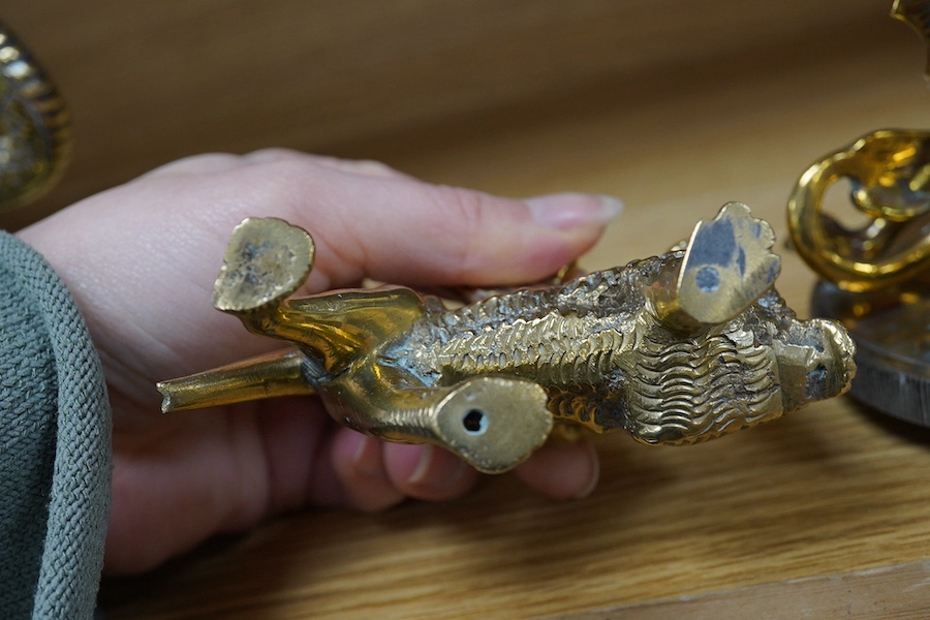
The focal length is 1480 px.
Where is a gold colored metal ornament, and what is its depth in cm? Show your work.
Pixel: (535, 347)
Edges: (163, 383), (850, 347)
Size in pixels = sqrt((850 - 163)^2 + (383 - 347)^2) = 688 px
True size: about 13.3 cm
Depth = focal length * true size / size in pixels = 1480 * 13.3 / 688 = 28.6 cm
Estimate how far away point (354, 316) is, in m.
0.291
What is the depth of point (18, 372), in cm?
30.0
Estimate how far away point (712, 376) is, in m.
0.285
